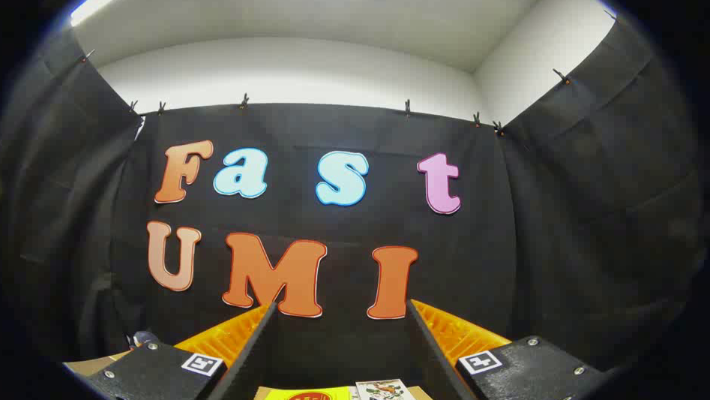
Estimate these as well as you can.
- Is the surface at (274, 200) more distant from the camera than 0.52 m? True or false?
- true
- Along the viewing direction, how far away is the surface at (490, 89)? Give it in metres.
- 2.017 m
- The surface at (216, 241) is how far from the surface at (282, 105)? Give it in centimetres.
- 78.6 cm
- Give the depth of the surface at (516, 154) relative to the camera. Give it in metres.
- 0.999 m
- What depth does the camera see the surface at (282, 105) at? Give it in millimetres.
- 1095 mm
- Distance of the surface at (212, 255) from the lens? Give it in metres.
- 0.796 m
